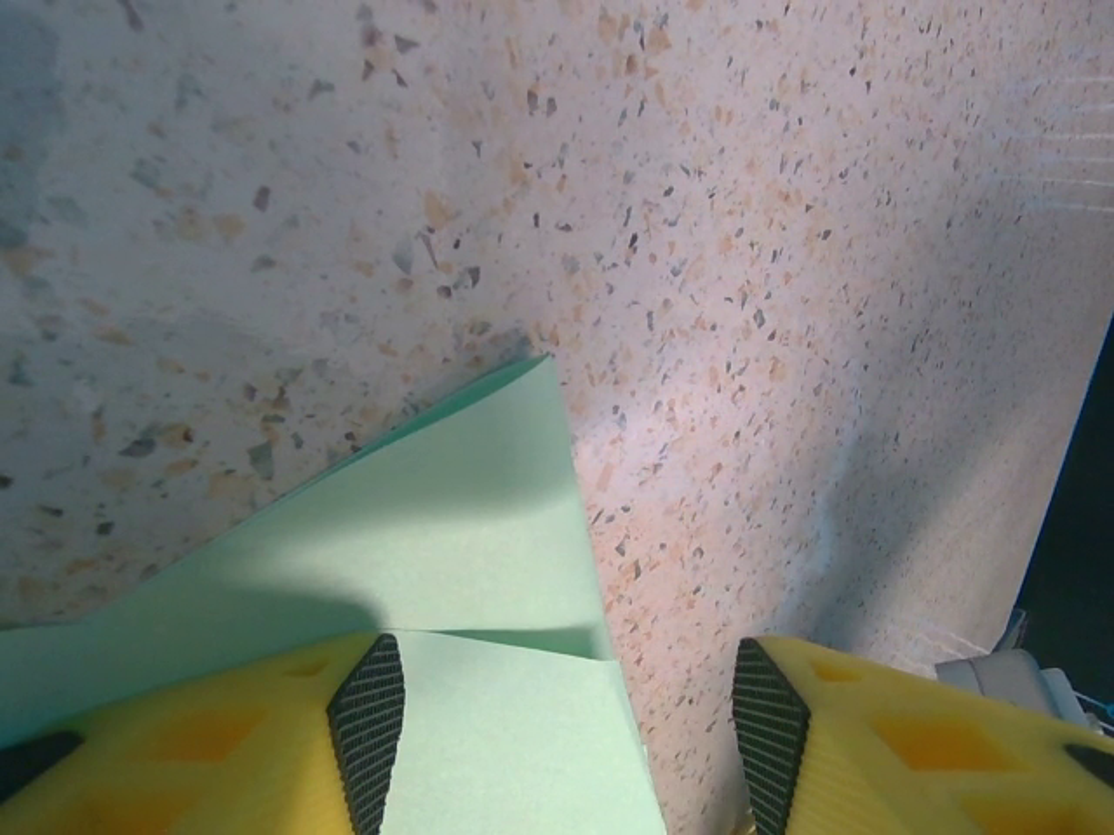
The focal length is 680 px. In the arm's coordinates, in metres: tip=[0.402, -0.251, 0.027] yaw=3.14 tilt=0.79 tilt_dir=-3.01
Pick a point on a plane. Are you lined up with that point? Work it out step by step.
Plane: at (453, 522)
Going straight down, the gripper lands at: (489, 610)
Gap right in the image ≈ -0.005 m
Gap up in the image ≈ 0.017 m
Image right, in the arm's axes = (cos(yaw), sin(yaw)) = (cos(3.14), sin(3.14)) = (-1.000, 0.002)
Image up, in the arm's axes = (-sin(yaw), cos(yaw)) = (-0.002, -1.000)
Move = gap right × image right + gap up × image up = -0.005 × (-1.000, 0.002) + 0.017 × (-0.002, -1.000) = (0.005, -0.017) m
Target = tip + move = (0.402, -0.251) + (0.005, -0.017) = (0.407, -0.268) m
Length of the move = √(0.005² + (-0.017)²) = 0.018 m
Lined up (within 0.02 m)? 0.018 < 0.02, so yes
